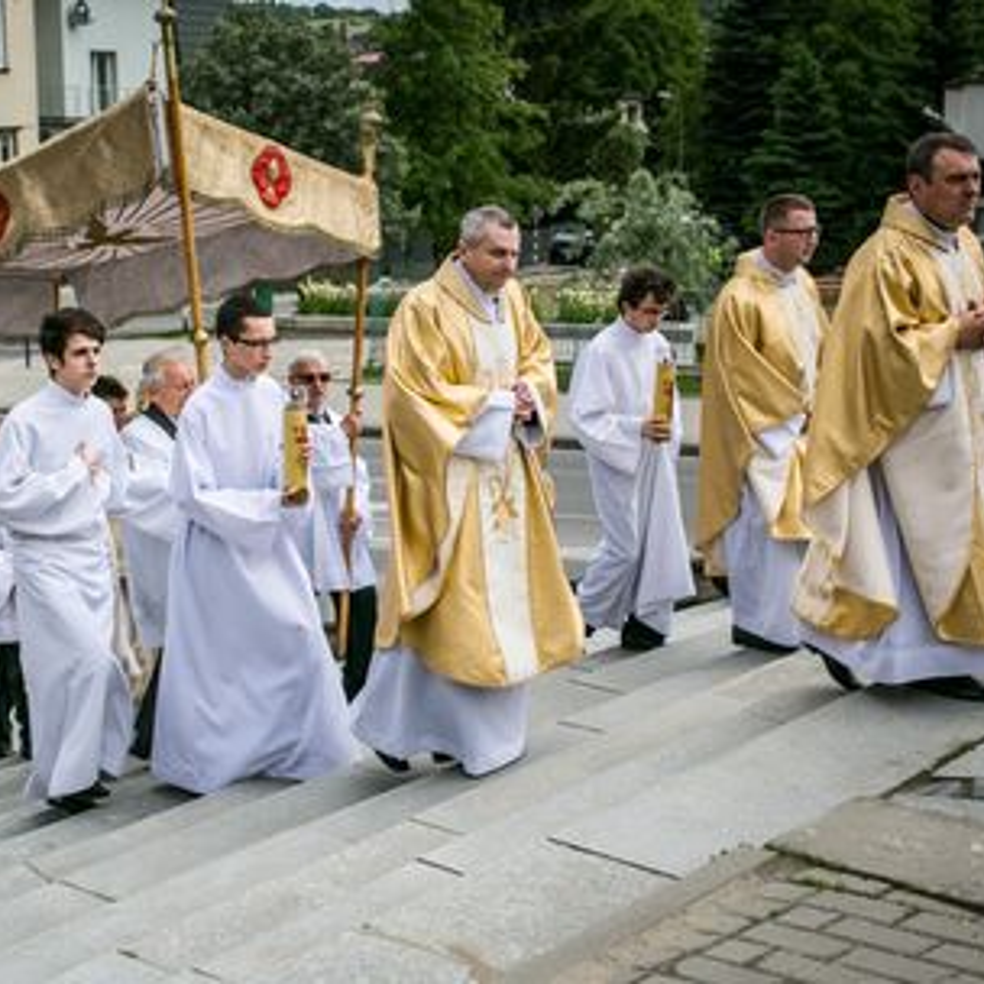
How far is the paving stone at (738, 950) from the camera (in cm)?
411.3
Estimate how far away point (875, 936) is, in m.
4.191
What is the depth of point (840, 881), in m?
4.514
